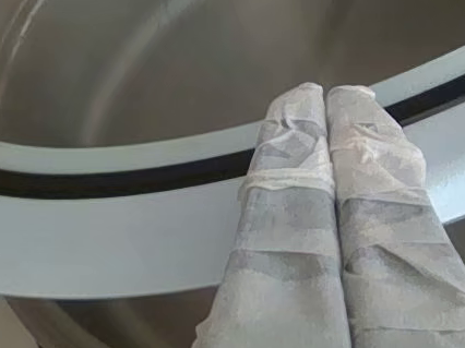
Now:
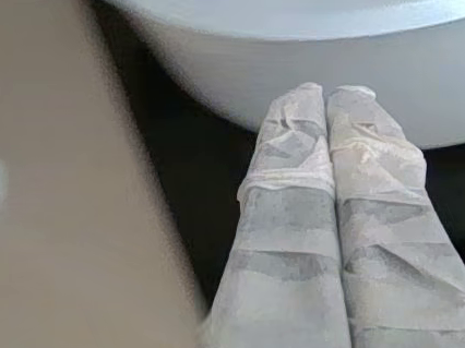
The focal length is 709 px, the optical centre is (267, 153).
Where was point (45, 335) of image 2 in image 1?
out of view
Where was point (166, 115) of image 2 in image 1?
out of view
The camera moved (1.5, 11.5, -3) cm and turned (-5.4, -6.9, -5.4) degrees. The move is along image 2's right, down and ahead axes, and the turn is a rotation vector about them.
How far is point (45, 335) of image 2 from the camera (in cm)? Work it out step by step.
In image 1: out of view, so can't triangulate
Estimated depth ≈ 35.7 cm
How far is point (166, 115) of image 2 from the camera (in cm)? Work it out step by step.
In image 1: out of view, so can't triangulate
Estimated depth ≈ 39.6 cm
